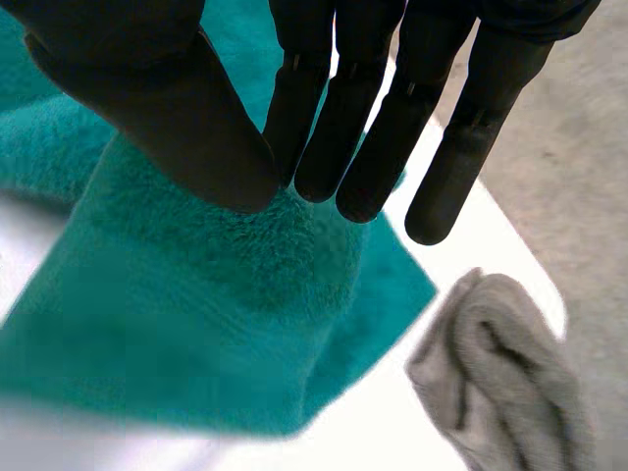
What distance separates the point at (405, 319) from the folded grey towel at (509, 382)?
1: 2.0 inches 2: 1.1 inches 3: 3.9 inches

3

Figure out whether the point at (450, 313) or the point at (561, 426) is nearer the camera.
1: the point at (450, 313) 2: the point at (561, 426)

2

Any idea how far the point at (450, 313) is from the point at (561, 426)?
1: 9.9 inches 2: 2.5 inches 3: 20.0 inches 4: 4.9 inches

4

